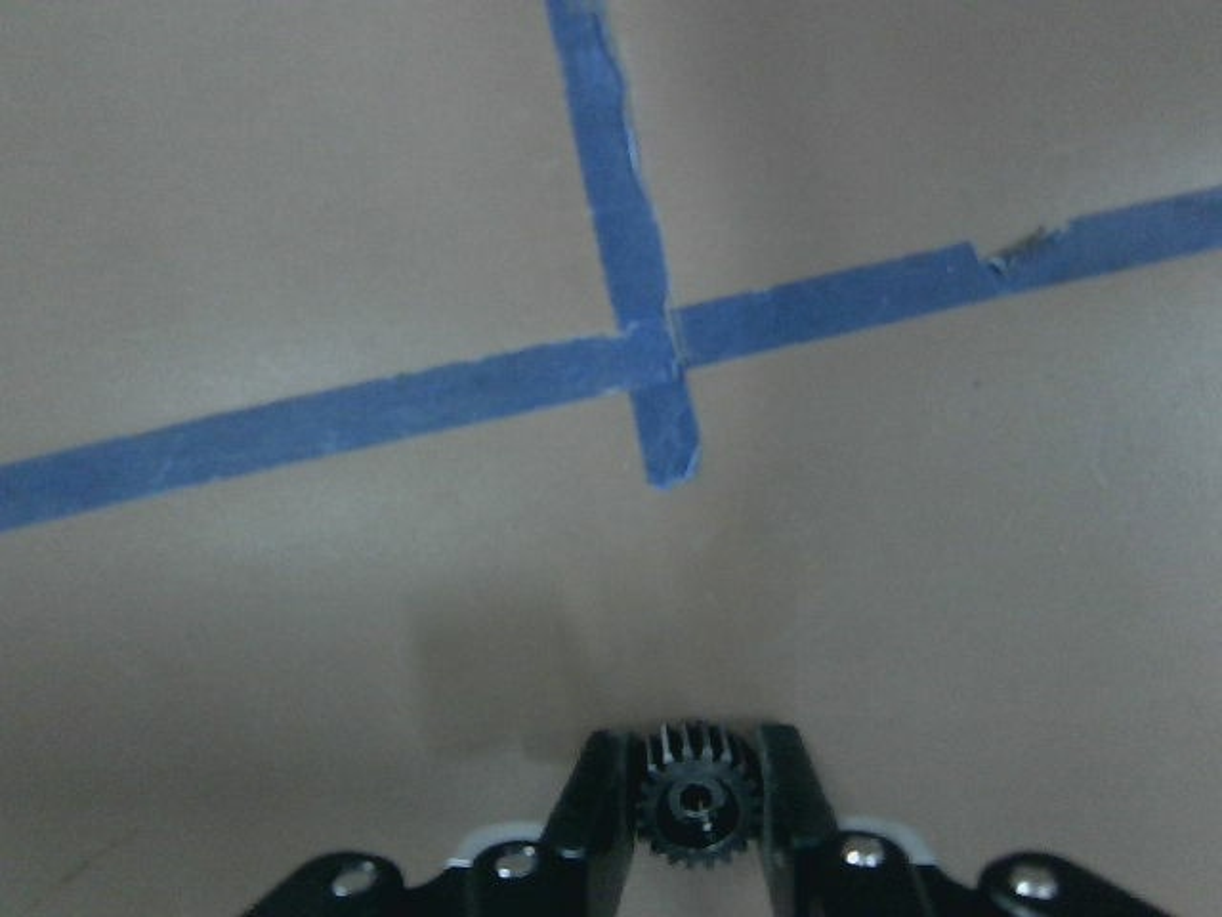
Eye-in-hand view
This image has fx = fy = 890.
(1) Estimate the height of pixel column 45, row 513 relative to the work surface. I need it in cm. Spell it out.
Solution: zero centimetres
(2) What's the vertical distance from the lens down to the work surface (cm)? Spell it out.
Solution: fourteen centimetres
